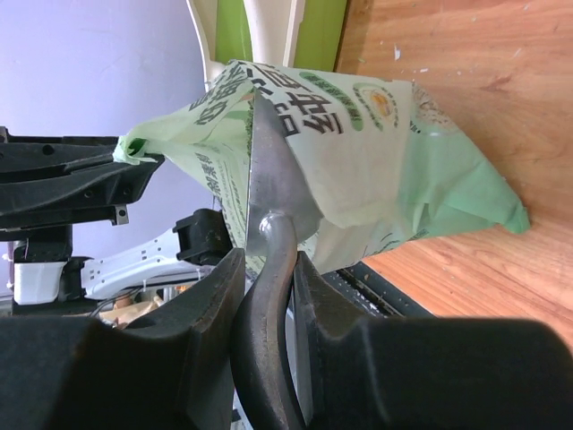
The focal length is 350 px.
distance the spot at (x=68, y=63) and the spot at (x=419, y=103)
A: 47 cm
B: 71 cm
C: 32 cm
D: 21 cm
B
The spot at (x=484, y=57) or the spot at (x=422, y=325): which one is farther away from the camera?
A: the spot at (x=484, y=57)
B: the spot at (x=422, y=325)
A
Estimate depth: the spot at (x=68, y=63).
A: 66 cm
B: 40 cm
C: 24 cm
A
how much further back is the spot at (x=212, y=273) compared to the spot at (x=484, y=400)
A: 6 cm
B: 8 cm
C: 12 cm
B
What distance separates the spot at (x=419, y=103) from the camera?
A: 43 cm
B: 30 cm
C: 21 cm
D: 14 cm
C
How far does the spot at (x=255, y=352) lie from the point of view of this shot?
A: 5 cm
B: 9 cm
B
